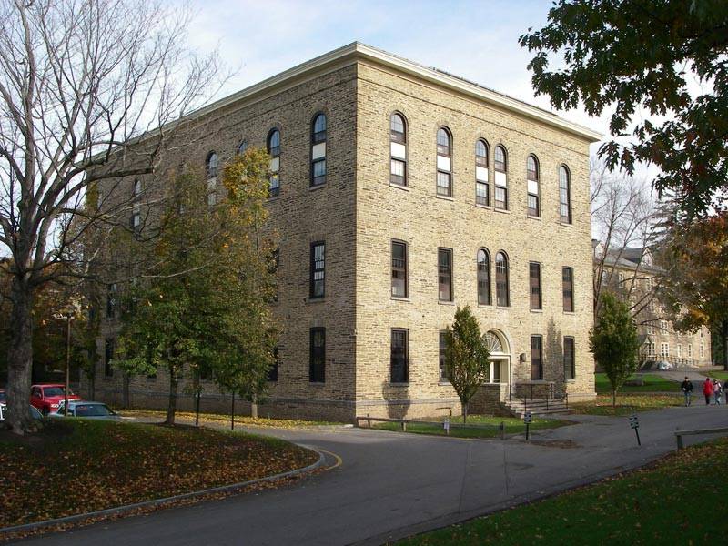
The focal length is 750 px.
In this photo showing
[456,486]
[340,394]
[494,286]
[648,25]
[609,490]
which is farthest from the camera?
[494,286]

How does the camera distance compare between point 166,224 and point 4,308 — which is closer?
point 166,224

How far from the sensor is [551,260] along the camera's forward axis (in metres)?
38.8

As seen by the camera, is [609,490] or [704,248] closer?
[609,490]

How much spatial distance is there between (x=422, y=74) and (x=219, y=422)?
55.5ft

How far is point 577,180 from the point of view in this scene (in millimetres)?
41031

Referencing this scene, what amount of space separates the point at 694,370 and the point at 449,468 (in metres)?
66.4

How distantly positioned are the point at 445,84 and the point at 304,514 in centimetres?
2458

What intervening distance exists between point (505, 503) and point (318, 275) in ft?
62.0

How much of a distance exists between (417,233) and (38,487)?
2126 centimetres

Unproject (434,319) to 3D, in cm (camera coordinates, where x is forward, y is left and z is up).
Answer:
(3238, -306, -203)

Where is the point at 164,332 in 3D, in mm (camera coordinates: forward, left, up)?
(21250, 5682, -1696)

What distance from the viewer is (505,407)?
32.1 meters

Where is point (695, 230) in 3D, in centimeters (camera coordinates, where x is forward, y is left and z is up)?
(1931, -858, 109)

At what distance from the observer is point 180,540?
10914 mm

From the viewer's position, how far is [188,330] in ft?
70.3

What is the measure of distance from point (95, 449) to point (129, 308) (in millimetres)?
8136

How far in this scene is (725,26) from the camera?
10297 mm

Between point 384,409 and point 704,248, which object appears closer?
point 704,248

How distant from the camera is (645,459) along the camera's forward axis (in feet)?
63.1

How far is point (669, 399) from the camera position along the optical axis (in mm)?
43094

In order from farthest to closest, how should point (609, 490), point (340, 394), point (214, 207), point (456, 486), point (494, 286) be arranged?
point (494, 286) → point (340, 394) → point (214, 207) → point (456, 486) → point (609, 490)

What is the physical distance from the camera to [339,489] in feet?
49.9
